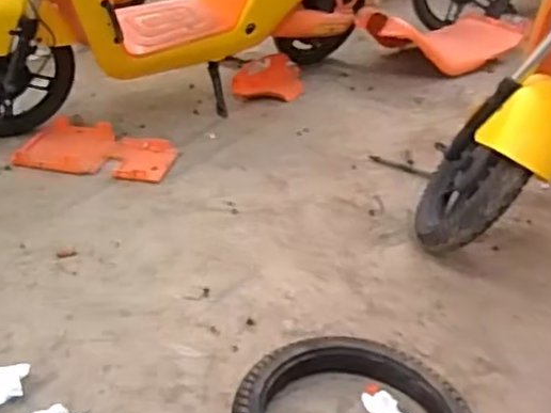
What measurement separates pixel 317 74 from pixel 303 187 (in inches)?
27.41

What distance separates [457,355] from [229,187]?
0.641 m

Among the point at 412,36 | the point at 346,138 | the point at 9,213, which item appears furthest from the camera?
the point at 412,36

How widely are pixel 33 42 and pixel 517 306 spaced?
1244 millimetres

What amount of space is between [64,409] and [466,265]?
861 millimetres

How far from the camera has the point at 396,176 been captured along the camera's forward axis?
176.0cm

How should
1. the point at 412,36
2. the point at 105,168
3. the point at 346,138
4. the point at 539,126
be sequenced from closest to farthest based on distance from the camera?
the point at 539,126 → the point at 105,168 → the point at 346,138 → the point at 412,36

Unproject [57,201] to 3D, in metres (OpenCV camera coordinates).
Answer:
(-0.509, -0.013, 1.537)

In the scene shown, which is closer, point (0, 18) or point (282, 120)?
point (0, 18)

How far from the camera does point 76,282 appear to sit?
130.1 cm

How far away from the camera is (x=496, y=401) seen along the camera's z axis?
1.175 metres

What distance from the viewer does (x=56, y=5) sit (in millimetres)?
1631

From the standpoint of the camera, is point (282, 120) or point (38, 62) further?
point (282, 120)

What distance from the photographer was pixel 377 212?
5.329 ft

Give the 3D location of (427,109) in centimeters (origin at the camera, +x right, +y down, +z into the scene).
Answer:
(44.7, -29.6, 211.9)

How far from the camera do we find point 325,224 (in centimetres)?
157.2

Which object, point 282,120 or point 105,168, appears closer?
point 105,168

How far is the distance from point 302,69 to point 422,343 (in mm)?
1232

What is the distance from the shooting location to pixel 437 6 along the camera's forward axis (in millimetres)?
2766

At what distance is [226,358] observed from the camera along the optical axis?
1.199 metres

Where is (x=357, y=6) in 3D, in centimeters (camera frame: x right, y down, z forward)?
(25.9, -65.6, 225.6)

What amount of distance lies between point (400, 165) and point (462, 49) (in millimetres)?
758

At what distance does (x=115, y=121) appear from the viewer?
1932 mm
